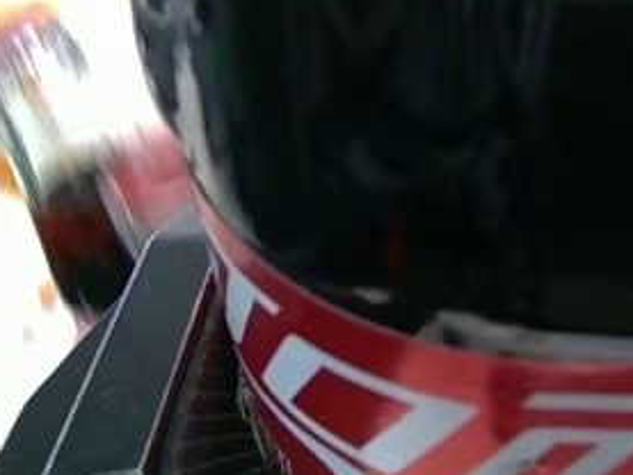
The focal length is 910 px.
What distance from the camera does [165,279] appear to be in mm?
72

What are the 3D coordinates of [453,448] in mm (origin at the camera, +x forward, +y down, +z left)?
(55, 13, -8)

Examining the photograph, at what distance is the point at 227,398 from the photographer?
0.225 feet

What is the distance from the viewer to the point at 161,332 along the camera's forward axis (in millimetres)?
67

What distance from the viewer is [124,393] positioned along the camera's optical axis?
0.208ft

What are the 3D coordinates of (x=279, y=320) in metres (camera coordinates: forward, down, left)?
(0.057, 0.005, 0.002)

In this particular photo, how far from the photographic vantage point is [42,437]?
2.44 inches

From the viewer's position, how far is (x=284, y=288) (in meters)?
0.055

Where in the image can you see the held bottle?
(574, 135)

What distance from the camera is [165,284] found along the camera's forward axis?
71 mm

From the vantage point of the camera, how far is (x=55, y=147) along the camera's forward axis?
212 mm
